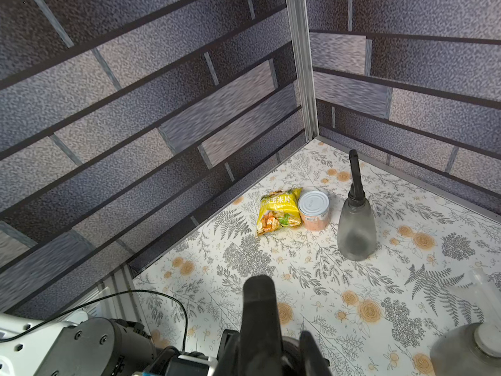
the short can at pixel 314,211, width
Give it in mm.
71 mm
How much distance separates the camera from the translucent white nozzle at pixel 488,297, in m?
0.255 m
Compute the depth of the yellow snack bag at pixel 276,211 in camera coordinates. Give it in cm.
62.0 cm
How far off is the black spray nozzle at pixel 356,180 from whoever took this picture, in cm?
41.9 cm
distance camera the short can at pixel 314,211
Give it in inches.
22.5 in
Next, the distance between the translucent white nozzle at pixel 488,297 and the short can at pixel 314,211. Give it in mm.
350 mm
